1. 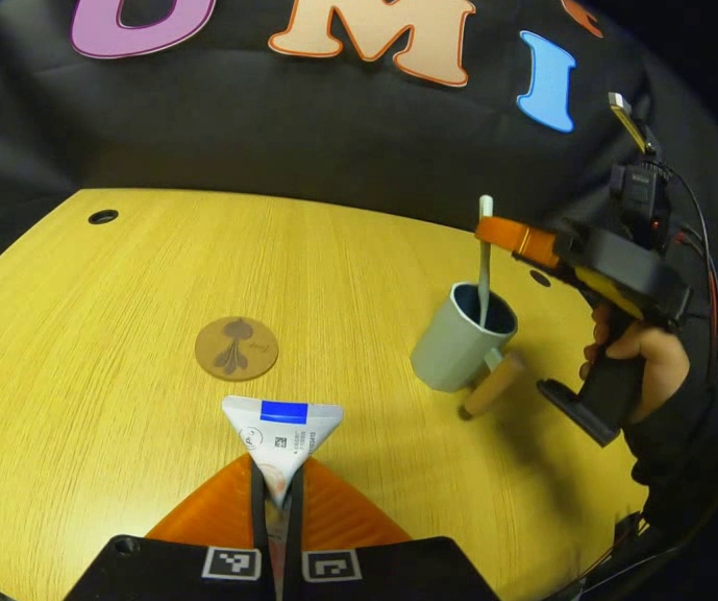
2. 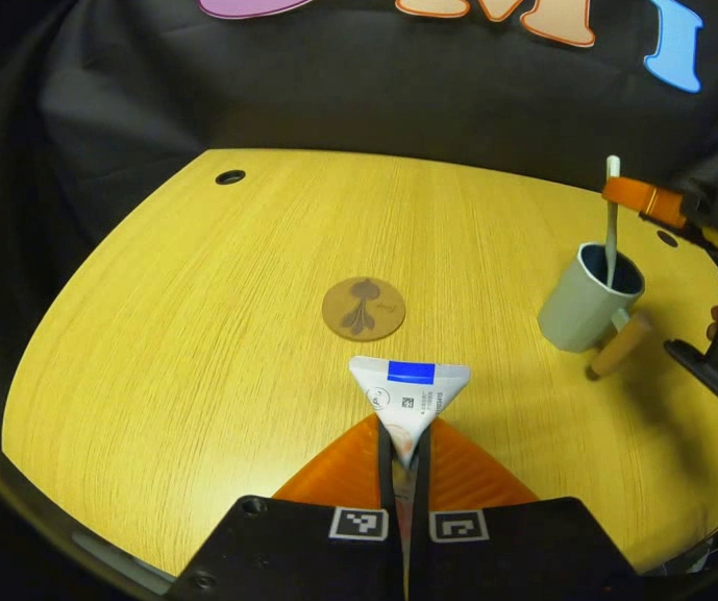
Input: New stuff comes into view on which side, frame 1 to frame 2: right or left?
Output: Left
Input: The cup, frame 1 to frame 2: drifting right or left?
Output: Right
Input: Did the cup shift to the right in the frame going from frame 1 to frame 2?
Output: Yes
